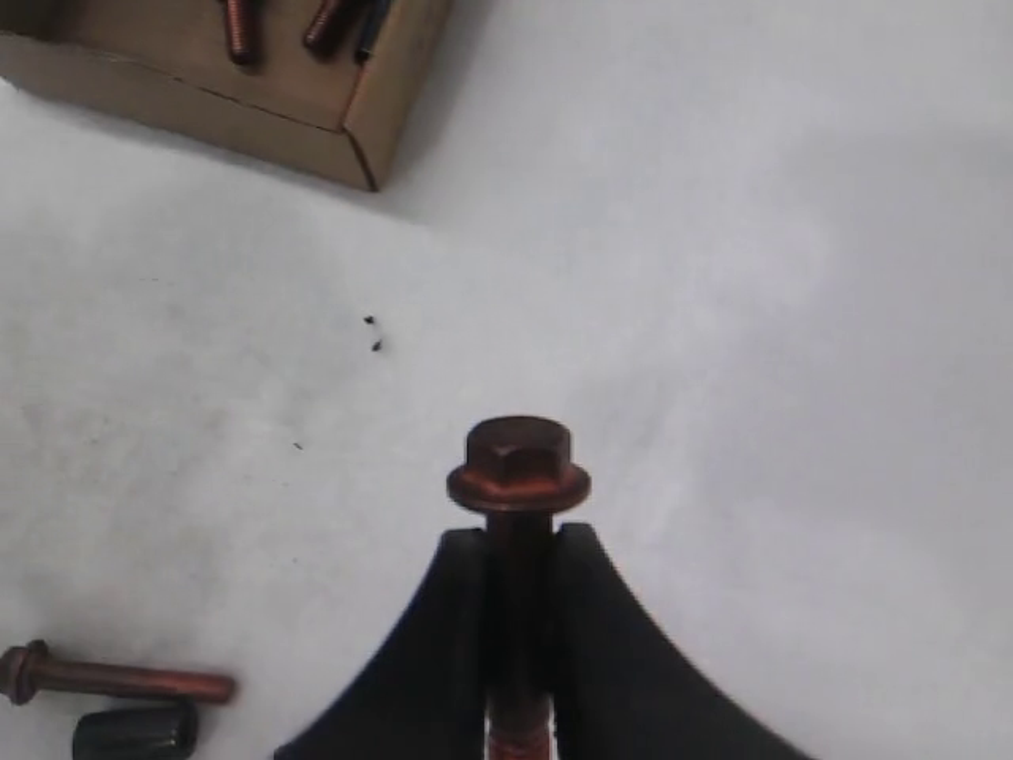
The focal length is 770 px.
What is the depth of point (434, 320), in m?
0.28
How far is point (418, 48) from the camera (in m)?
0.28
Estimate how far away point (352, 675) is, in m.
0.26
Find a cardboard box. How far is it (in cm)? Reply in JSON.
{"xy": [190, 103], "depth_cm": 25.5}
